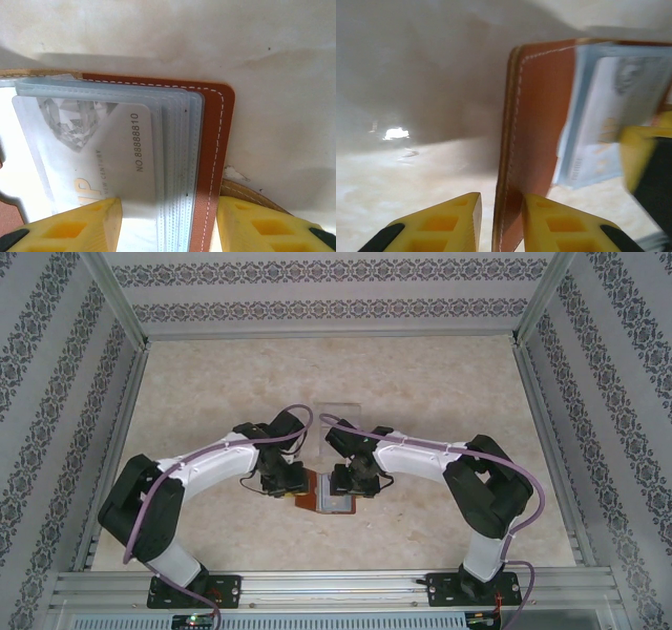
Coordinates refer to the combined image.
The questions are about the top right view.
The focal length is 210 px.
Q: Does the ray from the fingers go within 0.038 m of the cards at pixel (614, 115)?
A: no
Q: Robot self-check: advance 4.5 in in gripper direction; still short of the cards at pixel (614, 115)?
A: no
